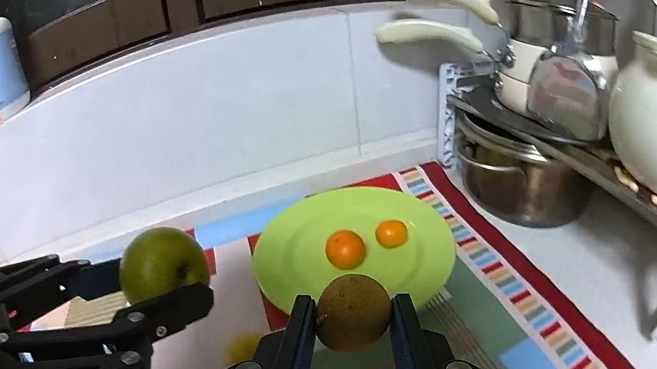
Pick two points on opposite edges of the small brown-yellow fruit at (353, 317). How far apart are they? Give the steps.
Real span: about 2.6 cm
Opposite edges: (351, 351), (356, 274)
Apparent span = sqrt((356 - 351)^2 + (351 - 274)^2) = 77 px
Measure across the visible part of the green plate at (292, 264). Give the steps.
Real span: about 22.1 cm
Opposite edges: (254, 253), (453, 244)
Apparent span = sqrt((453 - 254)^2 + (253 - 244)^2) = 199 px
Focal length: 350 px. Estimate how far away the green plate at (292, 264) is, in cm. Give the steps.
Depth = focal length * real span / apparent span = 350 * 22.1 / 199 = 38.9 cm
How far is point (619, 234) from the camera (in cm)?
36.8
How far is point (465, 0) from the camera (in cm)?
32.0
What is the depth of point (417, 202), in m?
0.430
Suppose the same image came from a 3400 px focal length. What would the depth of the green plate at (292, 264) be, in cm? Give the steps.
Depth = focal length * real span / apparent span = 3400 * 22.1 / 199 = 377.6 cm
